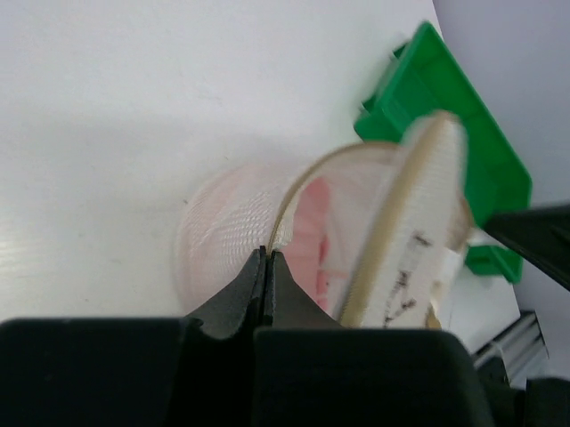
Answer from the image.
Find the depth of pixel (x=337, y=92). No need to be exact.
Answer:
469 mm
Find the depth of pixel (x=175, y=236). No need to be exact.
Answer:
303 mm
Find the depth of pixel (x=109, y=206). No need to be exact.
Answer:
277 mm
Find the depth of pixel (x=468, y=63). No need to be exact.
Answer:
717 mm
